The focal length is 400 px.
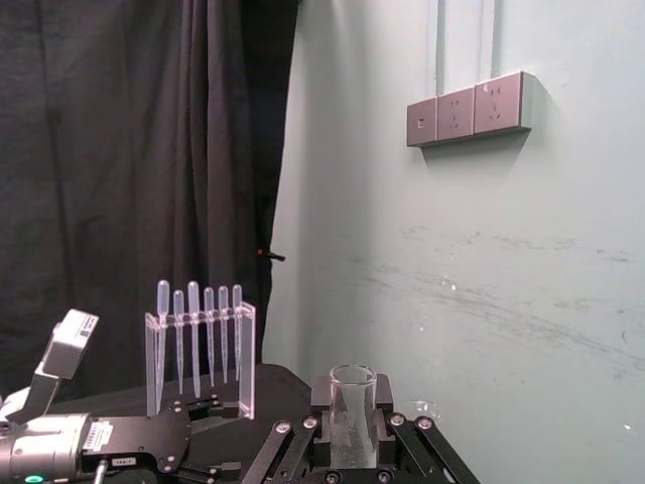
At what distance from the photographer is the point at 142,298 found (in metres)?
1.15

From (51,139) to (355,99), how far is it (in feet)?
2.68

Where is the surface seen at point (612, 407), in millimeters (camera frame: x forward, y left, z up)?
(552, -401, -224)

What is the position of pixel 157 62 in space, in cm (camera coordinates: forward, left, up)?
(110.3, 47.3, 52.2)

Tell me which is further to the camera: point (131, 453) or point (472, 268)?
point (472, 268)

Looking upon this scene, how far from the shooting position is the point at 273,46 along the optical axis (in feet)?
3.96

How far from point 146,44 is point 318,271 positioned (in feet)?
2.69

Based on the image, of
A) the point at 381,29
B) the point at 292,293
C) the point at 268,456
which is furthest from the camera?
the point at 292,293

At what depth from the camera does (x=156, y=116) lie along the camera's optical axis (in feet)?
3.64

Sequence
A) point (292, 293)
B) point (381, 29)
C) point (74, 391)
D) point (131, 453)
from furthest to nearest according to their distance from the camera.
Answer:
point (292, 293)
point (74, 391)
point (381, 29)
point (131, 453)

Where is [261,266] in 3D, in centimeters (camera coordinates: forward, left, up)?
(127.2, 20.8, -5.9)

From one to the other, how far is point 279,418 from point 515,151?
601 millimetres

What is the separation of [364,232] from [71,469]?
31.79 inches

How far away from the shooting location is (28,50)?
1010 mm

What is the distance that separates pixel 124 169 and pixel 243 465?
89.6 cm

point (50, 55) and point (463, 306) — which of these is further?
point (50, 55)

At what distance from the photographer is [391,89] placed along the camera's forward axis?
36.81 inches

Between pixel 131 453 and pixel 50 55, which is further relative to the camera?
pixel 50 55

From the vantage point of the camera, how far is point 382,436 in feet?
0.47

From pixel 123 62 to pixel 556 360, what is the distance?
123.4 cm

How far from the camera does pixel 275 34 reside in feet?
3.97

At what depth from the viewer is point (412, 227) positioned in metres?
0.89

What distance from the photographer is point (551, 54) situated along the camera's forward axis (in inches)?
23.91
